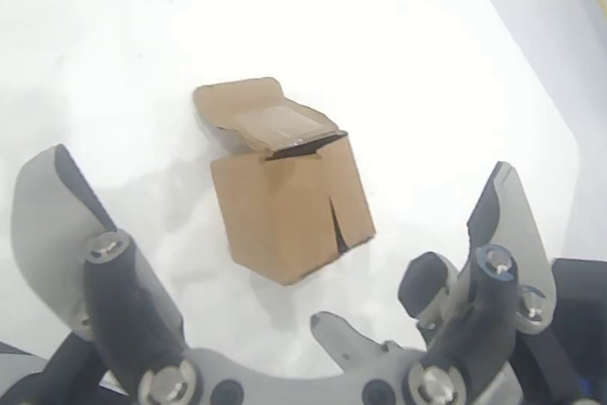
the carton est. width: 10.4 cm
